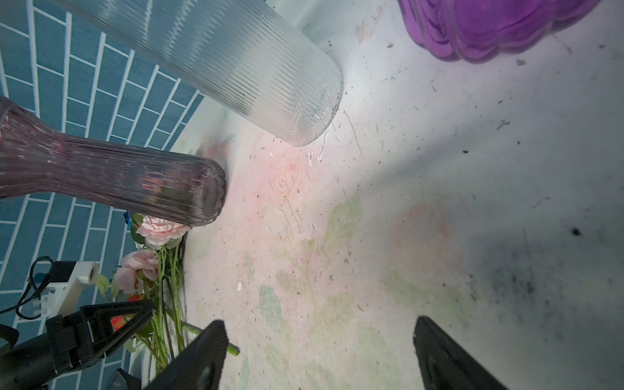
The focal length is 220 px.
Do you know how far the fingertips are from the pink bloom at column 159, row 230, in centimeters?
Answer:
38.1 centimeters
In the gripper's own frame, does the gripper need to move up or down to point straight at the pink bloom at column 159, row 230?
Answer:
down
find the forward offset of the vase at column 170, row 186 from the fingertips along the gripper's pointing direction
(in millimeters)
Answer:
211 millimeters
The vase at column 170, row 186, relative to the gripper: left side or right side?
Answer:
left
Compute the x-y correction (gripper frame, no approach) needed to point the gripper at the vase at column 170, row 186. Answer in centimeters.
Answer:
left 19.9 centimeters; down 2.8 centimeters
